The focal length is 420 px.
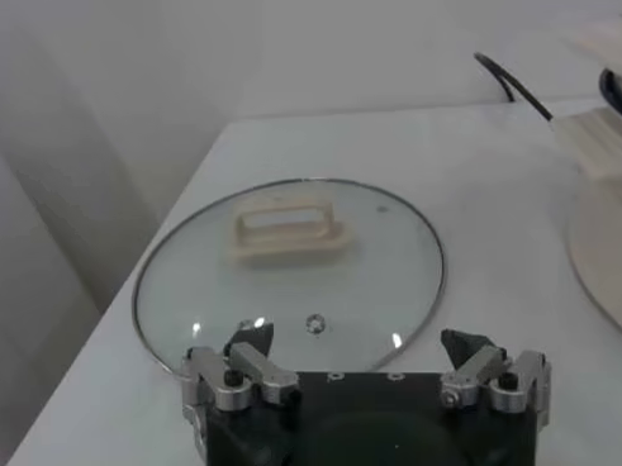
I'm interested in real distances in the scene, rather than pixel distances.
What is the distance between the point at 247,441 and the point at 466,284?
0.265 metres

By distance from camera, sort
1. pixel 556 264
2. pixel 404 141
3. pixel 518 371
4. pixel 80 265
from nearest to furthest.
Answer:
pixel 518 371, pixel 556 264, pixel 404 141, pixel 80 265

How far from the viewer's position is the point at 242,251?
1.195 ft

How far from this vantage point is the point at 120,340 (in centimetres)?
34.4

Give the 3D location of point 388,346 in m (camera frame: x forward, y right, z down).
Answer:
(0.300, 0.057, 0.082)

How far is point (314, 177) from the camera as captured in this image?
50.6 cm

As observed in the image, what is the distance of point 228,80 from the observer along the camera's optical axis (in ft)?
2.096

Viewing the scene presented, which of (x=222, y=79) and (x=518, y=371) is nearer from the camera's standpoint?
(x=518, y=371)

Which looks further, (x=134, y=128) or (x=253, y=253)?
(x=134, y=128)

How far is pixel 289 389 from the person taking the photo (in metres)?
0.147

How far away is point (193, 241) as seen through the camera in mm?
425

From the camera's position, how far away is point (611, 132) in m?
0.247

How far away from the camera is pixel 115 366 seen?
12.77 inches

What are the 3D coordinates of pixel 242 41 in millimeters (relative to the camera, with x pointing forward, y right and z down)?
(603, -97, -274)

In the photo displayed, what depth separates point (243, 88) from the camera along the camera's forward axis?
25.36 inches

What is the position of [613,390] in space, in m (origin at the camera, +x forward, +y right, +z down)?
(0.256, 0.197, 0.102)

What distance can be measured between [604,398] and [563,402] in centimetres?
2.7

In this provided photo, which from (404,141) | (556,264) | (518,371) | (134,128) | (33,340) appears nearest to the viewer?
(518,371)

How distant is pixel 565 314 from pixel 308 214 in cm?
22.4

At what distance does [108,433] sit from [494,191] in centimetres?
41.3

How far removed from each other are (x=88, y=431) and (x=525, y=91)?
1.747 ft

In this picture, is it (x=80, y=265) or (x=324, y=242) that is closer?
(x=324, y=242)

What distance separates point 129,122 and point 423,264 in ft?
1.805
